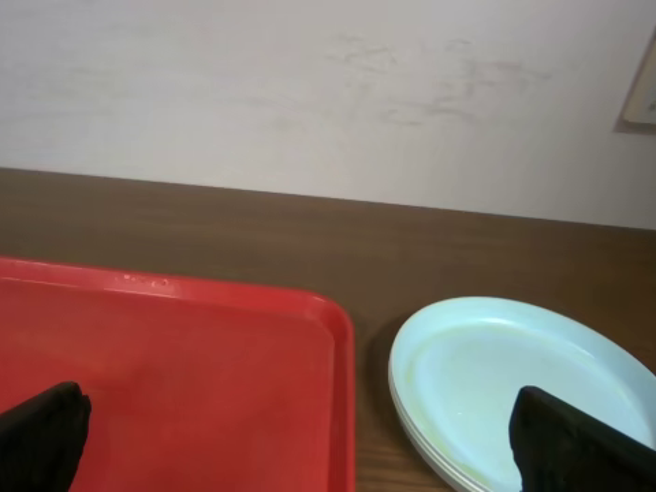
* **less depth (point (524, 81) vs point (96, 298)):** point (96, 298)
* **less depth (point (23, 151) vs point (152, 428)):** point (152, 428)
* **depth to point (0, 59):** 55.0 cm
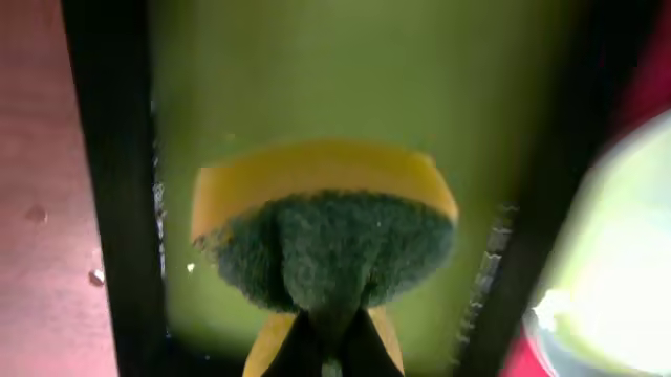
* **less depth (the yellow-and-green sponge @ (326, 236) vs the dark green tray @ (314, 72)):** the yellow-and-green sponge
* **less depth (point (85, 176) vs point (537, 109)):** point (537, 109)
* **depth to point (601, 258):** 16.9 cm
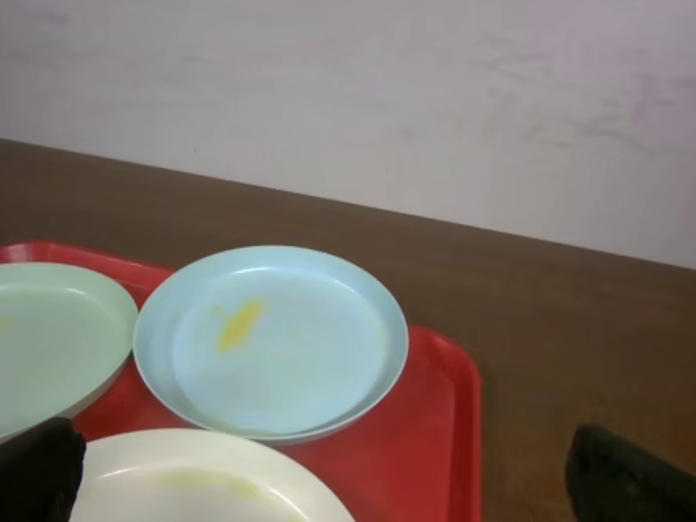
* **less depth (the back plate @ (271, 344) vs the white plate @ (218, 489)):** the white plate
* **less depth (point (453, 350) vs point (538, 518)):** point (538, 518)
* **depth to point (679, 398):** 38.6 cm
